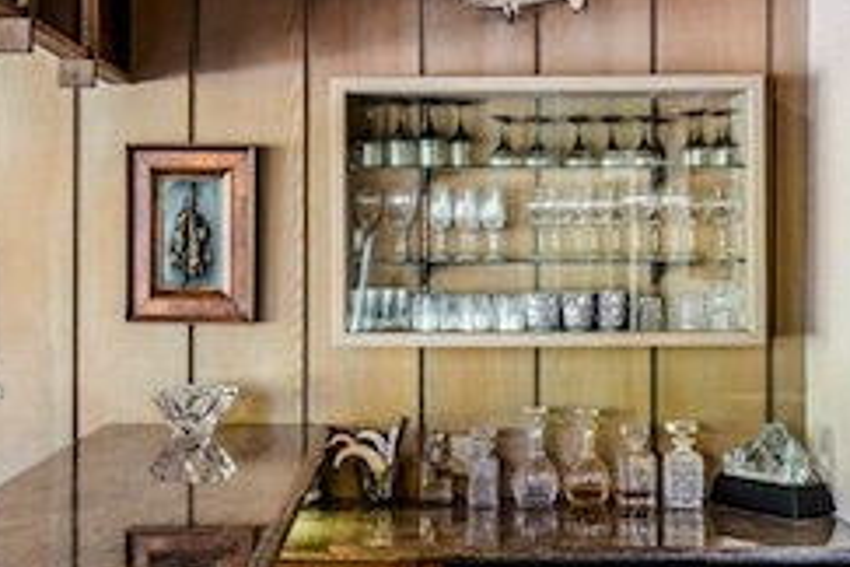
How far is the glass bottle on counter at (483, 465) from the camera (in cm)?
327.9
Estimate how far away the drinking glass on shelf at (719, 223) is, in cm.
331.6
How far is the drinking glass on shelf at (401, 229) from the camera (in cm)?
335.9
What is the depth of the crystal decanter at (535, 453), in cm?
328.1
